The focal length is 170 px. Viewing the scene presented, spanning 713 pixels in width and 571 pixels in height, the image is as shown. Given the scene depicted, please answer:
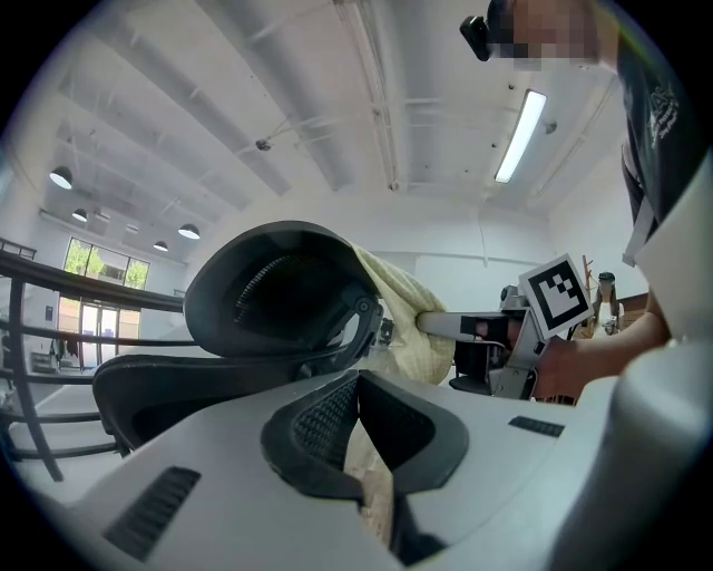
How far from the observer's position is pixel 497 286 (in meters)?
2.21

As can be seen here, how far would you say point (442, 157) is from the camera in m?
2.06

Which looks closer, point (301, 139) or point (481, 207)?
point (301, 139)

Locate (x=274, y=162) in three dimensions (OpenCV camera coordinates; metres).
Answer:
(-1.600, -2.385, 2.646)

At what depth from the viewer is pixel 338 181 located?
10.191ft

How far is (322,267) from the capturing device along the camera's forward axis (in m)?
0.18

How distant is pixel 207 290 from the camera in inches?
5.20

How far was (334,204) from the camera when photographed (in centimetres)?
315.6

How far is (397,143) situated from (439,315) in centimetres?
271.2

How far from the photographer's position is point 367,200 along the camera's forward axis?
2.98m

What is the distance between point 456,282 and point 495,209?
5.271 ft

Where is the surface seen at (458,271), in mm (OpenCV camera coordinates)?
(1593, -214, 2414)

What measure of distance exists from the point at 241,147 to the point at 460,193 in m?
4.04

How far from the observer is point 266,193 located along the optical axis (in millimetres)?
3490

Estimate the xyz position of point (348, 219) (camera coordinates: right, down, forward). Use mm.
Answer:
(-169, -1232, 3014)

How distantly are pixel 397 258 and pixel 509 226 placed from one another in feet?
6.96

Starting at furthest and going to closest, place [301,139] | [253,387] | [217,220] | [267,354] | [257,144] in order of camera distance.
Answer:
[217,220] → [301,139] → [257,144] → [267,354] → [253,387]

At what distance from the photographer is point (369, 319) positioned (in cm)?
22.2

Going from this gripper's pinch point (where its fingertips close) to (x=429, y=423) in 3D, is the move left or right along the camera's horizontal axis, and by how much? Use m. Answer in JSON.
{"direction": "right", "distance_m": 0.022}

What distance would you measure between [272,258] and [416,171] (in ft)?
10.33

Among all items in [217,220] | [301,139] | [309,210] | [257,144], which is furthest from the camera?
[217,220]

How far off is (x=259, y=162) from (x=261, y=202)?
1.34 metres

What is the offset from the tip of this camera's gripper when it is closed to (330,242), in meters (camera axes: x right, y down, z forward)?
(-0.033, -0.093, 0.043)

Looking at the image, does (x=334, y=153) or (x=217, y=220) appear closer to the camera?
(x=334, y=153)

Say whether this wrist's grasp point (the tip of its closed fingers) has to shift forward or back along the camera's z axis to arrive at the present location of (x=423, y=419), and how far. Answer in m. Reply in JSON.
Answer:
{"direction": "back", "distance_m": 0.053}

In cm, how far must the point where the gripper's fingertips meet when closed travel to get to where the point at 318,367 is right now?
13.6

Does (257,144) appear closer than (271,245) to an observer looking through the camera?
No
